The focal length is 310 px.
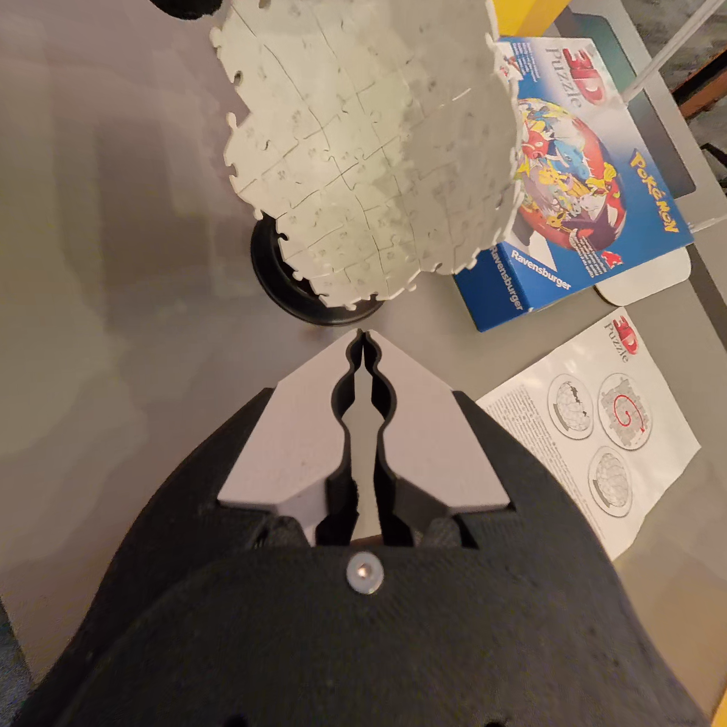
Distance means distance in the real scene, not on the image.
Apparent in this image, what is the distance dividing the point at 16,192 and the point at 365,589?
0.230 metres

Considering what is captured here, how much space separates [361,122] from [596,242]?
6.85 inches

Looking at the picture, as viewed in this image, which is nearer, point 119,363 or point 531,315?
point 119,363

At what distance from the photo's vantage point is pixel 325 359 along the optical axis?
4.34 inches

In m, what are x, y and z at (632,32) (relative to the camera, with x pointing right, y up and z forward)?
(0.363, 0.448, 0.412)

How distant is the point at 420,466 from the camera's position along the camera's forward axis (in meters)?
0.072

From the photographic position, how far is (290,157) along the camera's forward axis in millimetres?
158

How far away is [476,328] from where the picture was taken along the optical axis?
0.226 metres

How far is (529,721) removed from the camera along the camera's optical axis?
37 millimetres

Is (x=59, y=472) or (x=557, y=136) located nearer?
(x=59, y=472)

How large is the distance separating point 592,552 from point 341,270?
157mm

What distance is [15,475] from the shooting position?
129 millimetres

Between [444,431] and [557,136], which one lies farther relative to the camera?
[557,136]

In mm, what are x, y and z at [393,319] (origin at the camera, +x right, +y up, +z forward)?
(20, 29, 204)

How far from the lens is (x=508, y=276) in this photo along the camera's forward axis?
18.6 centimetres

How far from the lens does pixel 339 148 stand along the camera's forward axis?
0.536 feet

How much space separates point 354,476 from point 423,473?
11.4 cm
